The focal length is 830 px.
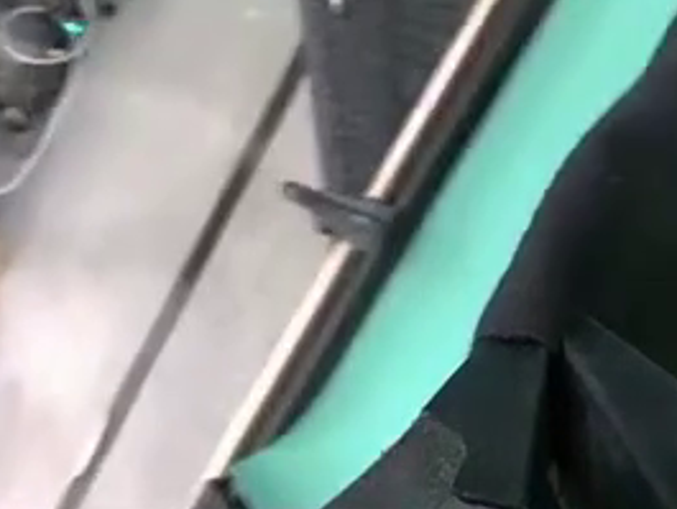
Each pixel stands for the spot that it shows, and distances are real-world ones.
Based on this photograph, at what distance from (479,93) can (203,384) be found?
5.211 feet

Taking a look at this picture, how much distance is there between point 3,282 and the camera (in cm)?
266.9

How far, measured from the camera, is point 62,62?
8.713 feet

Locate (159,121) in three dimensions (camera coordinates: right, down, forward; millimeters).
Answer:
(-461, -355, 2273)

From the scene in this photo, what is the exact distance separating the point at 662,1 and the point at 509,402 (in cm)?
32.3

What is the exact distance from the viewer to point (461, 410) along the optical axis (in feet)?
0.25

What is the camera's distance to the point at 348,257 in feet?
1.42

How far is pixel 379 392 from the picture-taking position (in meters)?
0.42

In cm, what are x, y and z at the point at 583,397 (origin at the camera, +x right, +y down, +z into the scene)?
(2.5, 1.4, 8.1)

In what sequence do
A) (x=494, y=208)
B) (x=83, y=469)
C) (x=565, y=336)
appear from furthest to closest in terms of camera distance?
1. (x=83, y=469)
2. (x=494, y=208)
3. (x=565, y=336)

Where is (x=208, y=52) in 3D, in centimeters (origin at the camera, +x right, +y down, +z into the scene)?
(-32.7, -52.4, 219.0)

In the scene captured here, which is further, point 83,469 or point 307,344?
point 83,469

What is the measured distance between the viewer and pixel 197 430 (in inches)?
74.56

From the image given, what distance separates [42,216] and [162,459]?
3.214 ft

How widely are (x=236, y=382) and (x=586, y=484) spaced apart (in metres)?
1.79

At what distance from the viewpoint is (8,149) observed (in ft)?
9.12

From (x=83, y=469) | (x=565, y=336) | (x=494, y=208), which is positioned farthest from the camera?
(x=83, y=469)

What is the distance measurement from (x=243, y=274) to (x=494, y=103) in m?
1.52

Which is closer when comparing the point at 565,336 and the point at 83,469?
the point at 565,336

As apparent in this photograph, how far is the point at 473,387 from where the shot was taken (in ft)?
0.27

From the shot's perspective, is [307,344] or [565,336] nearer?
[565,336]

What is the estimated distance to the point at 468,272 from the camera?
1.289ft

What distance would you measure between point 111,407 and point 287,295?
63.5 cm
